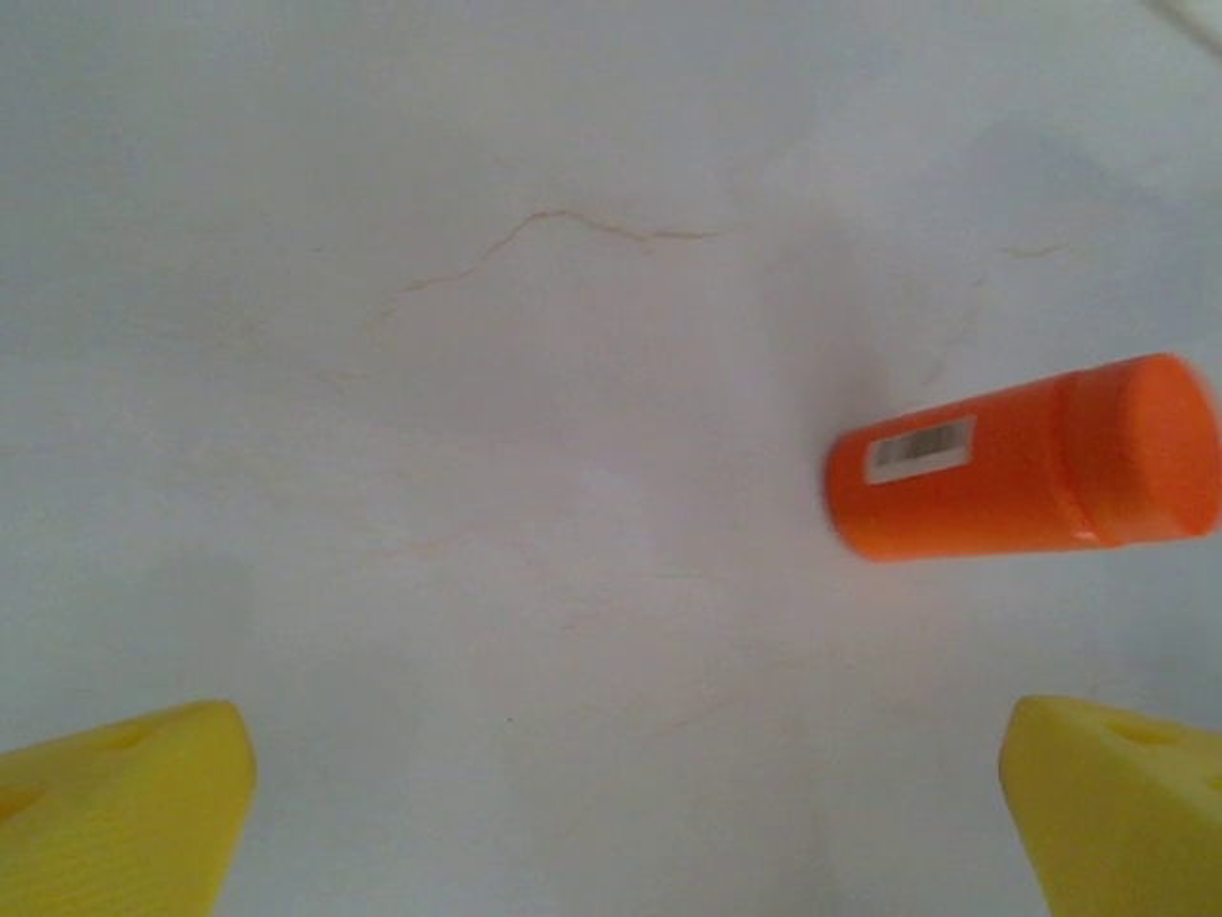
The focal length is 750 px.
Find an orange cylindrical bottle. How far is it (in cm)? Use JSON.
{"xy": [1100, 457], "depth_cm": 19.2}
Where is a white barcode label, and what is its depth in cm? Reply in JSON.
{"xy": [940, 447], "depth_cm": 23.4}
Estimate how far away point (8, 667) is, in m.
0.16
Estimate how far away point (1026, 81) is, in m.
0.40
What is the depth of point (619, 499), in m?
0.23
